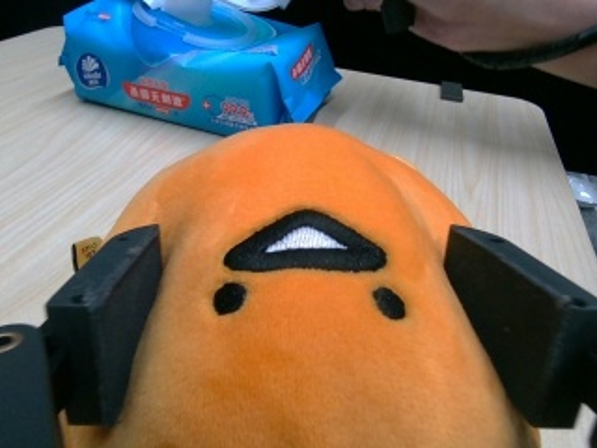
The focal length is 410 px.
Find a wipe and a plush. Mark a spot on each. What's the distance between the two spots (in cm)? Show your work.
Wipe: pixel (232, 75), depth ≈ 27.6 cm
Plush: pixel (308, 350), depth ≈ 6.9 cm
Gap in the image plane ≈ 12.7 cm
Depth gap = 27.6 - 6.9 = 20.7 cm
Distance = √(gap in the image plane² + depth gap²) = √(12.7² + 20.7²) = 24.3 cm
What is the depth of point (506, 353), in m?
0.075
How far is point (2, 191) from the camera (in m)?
0.249
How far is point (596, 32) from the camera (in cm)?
26.3
